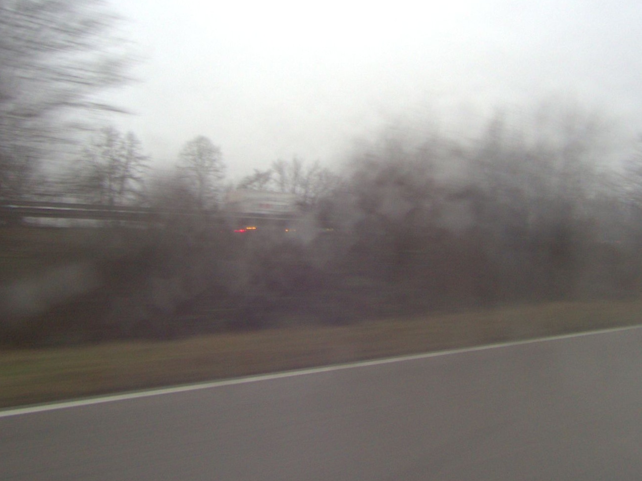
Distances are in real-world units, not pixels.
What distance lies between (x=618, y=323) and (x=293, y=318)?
618 cm

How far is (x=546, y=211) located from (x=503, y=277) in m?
2.50

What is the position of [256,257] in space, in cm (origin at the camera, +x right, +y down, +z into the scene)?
(-149, 37, 1118)

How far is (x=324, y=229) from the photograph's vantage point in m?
14.0

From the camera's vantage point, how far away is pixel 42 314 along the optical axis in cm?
843

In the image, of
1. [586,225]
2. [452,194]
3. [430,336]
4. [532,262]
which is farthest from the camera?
[586,225]

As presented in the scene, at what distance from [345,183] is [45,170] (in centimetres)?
839

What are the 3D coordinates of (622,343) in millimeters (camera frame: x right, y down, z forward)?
(4600, 1506, 7577)

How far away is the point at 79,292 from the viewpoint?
28.6 feet

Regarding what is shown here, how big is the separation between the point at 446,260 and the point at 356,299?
12.7 feet

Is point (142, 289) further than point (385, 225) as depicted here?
No

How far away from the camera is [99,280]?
29.5 ft

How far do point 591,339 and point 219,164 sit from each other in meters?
8.90

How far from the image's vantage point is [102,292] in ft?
29.5

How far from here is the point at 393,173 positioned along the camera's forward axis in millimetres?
14054

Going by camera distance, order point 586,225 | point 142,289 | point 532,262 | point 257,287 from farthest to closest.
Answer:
point 586,225
point 532,262
point 257,287
point 142,289

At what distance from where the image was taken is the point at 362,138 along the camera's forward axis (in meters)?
15.4

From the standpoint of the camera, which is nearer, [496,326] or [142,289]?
[496,326]

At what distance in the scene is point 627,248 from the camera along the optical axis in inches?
788

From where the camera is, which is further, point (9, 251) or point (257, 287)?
point (257, 287)

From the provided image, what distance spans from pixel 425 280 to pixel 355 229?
8.03 feet

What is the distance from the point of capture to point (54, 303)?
8.57 m

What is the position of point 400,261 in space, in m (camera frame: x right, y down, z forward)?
(2.28, 0.59, 14.25)
